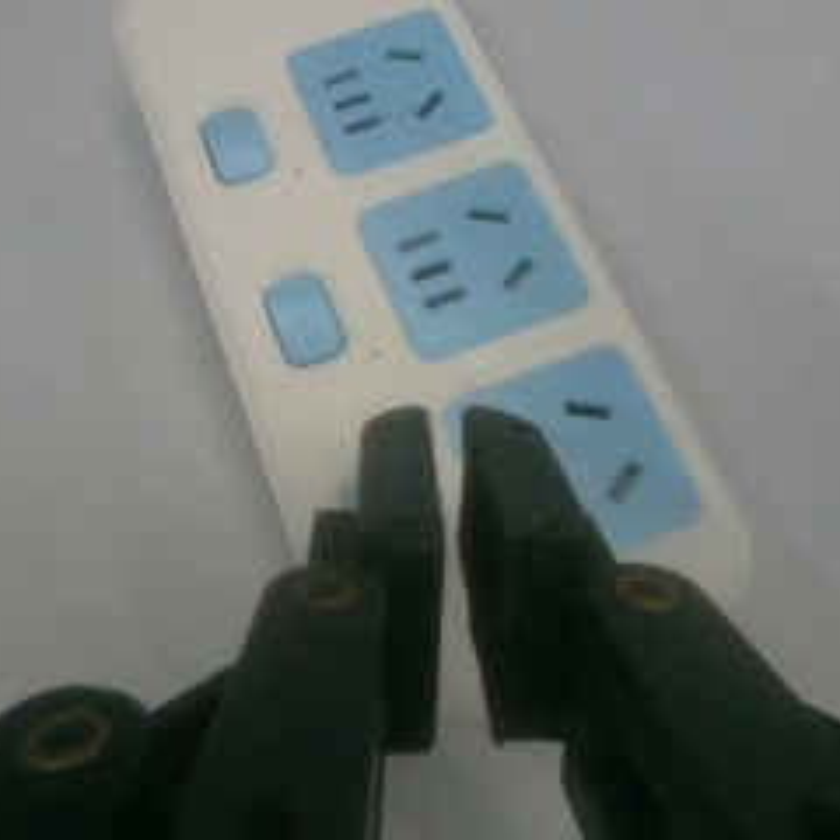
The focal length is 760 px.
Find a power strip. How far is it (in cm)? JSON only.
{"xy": [411, 288], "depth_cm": 14.0}
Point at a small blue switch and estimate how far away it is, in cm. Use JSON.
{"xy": [299, 302], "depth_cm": 14.0}
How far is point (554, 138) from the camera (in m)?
0.186
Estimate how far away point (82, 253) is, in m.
0.180
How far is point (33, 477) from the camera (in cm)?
16.2
